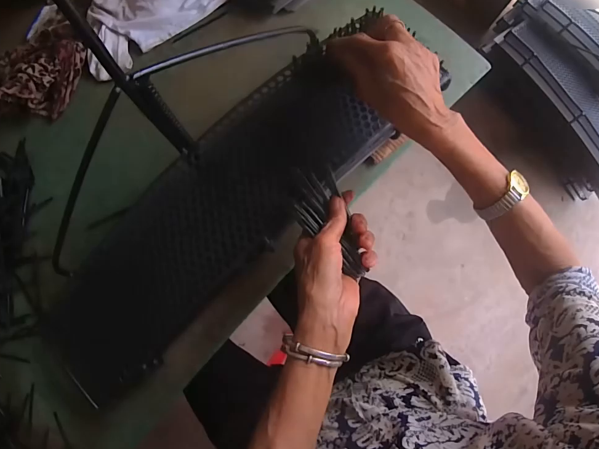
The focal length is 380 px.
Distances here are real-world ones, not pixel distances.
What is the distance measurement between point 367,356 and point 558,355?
0.284 meters

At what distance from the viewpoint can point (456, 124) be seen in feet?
1.074

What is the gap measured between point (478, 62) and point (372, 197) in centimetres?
64.9

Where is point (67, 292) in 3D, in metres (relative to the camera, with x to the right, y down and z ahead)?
(-0.296, 0.074, 0.407)

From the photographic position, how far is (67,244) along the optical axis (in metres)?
0.410

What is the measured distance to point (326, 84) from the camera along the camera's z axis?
1.422 feet

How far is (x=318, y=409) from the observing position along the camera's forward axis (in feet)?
1.049

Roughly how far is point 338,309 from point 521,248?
20.2 centimetres

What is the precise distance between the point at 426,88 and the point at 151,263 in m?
0.346

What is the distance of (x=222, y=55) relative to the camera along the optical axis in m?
0.531

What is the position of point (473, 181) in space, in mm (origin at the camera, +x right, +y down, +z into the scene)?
(163, -44, 331)

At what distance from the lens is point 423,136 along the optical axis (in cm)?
33.1

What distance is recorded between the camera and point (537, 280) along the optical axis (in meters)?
0.348

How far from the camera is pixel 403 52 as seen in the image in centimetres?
31.4

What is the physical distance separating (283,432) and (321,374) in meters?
0.067

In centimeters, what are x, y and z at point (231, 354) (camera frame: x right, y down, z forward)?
(-12.0, 21.7, 61.2)

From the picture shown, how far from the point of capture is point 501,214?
1.105ft

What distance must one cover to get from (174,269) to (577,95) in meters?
1.124
